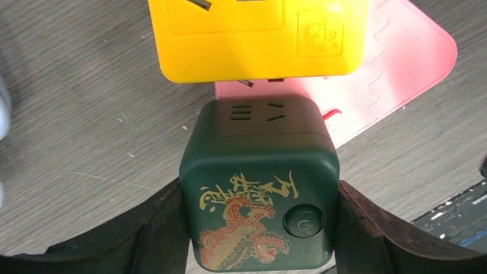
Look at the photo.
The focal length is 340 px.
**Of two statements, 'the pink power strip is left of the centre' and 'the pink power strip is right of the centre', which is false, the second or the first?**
the first

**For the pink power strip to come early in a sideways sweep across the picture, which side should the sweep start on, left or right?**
right

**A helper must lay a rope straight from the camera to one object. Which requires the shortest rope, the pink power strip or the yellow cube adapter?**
the yellow cube adapter

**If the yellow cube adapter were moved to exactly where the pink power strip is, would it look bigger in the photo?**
no

